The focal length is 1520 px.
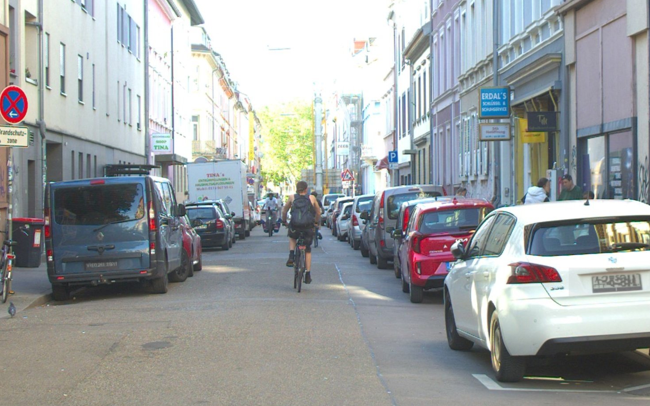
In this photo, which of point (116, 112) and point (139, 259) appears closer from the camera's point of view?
point (139, 259)

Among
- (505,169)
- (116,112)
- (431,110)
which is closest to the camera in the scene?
(505,169)

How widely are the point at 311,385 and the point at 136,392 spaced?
4.58 feet

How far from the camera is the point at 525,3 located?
38.5 meters

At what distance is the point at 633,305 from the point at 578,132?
1861 cm

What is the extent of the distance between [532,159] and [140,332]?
21134 mm

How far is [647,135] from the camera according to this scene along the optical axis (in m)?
24.1

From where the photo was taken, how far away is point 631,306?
12.1 metres

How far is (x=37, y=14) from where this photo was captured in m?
35.6

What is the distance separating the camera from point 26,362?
13911 mm

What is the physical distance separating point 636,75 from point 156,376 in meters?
14.2

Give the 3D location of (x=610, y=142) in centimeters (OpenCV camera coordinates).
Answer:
(537, -114, 2863)

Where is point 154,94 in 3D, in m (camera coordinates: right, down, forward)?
(-7.12, -4.50, 63.55)

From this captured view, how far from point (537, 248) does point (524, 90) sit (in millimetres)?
25263

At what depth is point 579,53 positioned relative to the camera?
29.6 meters

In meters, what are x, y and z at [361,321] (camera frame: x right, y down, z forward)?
(0.44, 1.41, 18.25)

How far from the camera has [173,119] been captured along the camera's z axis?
234ft

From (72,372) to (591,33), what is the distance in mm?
17705

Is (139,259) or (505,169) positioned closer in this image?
(139,259)

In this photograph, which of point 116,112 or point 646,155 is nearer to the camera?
point 646,155

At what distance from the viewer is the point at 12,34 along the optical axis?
32.7 metres

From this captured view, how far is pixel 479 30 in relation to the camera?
49.8 meters

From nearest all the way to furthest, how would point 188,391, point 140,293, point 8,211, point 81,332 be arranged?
point 188,391
point 81,332
point 140,293
point 8,211
